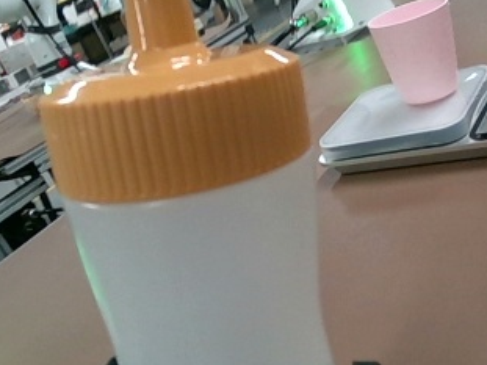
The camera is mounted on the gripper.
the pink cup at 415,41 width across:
6.2 cm
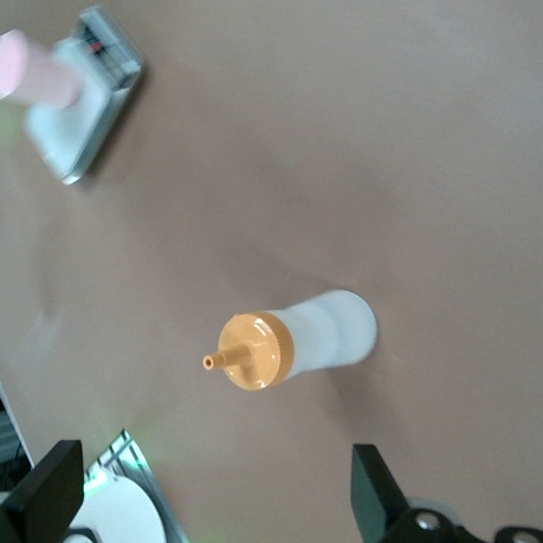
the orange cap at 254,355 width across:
5.5 cm
